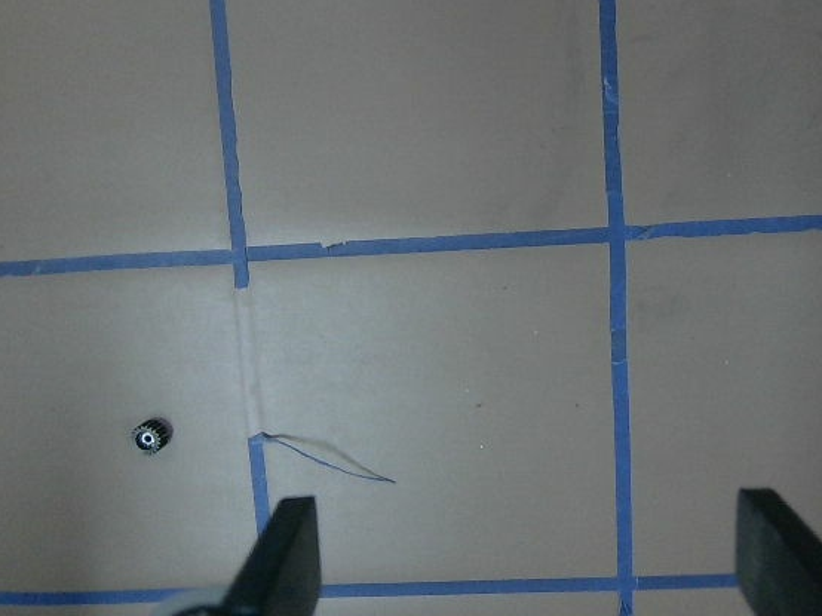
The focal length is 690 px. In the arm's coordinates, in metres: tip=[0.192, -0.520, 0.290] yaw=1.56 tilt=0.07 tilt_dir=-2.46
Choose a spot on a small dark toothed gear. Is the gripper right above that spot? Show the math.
Small dark toothed gear: pixel (153, 434)
Spot straight below the gripper: (513, 323)
Offset right in the picture ~ -0.243 m
Offset up in the picture ~ -0.071 m
Picture right, in the arm's axes = (cos(yaw), sin(yaw)) = (cos(1.56), sin(1.56)) = (0.011, 1.000)
Picture up, in the arm's axes = (-sin(yaw), cos(yaw)) = (-1.000, 0.011)
Move = offset right * picture right + offset up * picture up = -0.243 * (0.011, 1.000) + (-0.071) * (-1.000, 0.011) = (0.068, -0.244) m
Target = tip + move = (0.192, -0.520) + (0.068, -0.244) = (0.260, -0.764) m
Distance to move = sqrt(0.068**2 + (-0.244)**2) = 0.253 m
Lined up (within 0.02 m)? 0.253 >= 0.02, so no
